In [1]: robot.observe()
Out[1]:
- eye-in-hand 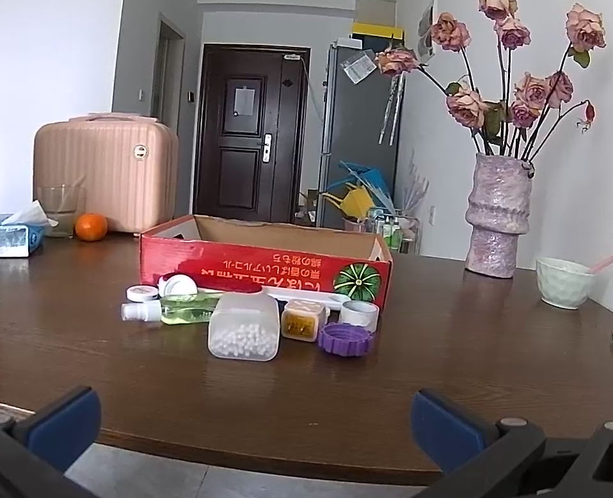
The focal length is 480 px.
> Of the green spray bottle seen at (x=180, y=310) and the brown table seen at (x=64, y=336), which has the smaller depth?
brown table
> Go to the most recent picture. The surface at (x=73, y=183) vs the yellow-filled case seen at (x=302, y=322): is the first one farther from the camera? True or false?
true
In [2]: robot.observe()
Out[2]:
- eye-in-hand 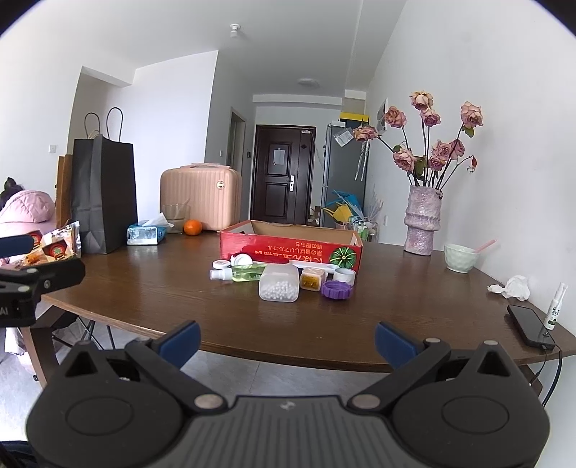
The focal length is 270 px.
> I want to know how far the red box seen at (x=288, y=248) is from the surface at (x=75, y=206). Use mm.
599
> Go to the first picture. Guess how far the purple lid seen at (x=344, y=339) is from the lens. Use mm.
455
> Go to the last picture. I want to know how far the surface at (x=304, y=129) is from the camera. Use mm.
4735
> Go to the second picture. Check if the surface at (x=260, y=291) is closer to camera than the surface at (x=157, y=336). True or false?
false
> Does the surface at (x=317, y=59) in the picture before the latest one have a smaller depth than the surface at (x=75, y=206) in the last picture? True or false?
false
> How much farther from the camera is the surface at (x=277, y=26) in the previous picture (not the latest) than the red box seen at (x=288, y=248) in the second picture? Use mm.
4263
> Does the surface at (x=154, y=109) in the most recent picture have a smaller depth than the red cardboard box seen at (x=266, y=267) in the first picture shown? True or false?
false
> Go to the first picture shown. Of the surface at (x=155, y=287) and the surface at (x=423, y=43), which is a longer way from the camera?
surface at (x=423, y=43)
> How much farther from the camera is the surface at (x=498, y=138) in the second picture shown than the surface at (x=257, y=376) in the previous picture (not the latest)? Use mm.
203
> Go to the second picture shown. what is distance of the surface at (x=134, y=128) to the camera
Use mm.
2871
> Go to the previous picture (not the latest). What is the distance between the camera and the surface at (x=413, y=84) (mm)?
2975
